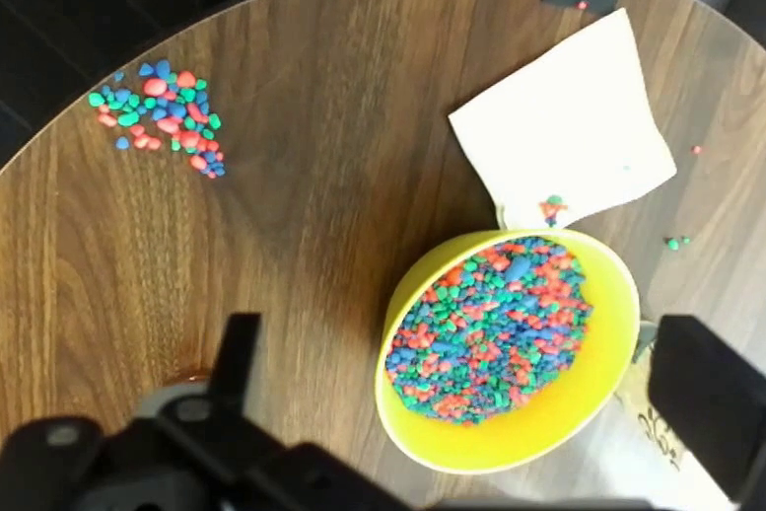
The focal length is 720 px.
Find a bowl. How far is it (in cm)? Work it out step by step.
Pixel: (523, 434)
Edge pixels: (379, 356), (635, 346)
Size in the image = √((635 - 379)² + (356 - 346)²) = 256 px
True size ≈ 16.6 cm
Distance from the camera = focal length × true size / size in the image = 720 × 16.6 / 256 = 46.7 cm
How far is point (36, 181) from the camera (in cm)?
38.3
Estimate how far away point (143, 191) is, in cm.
40.1
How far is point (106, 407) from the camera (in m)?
0.458
